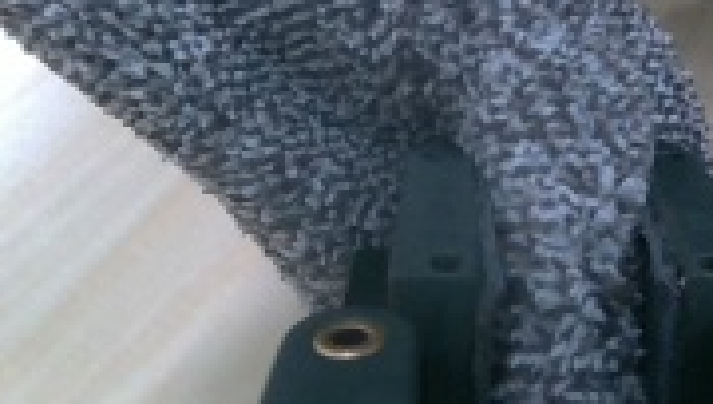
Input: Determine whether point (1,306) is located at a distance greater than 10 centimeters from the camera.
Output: yes
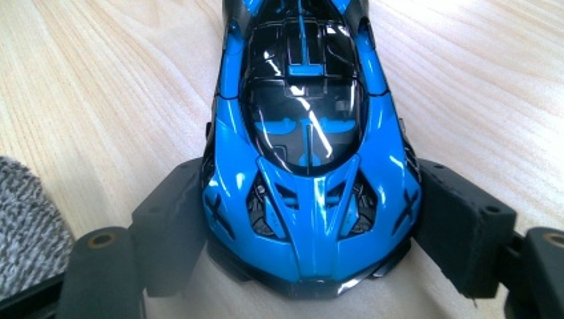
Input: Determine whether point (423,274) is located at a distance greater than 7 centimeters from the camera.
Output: yes
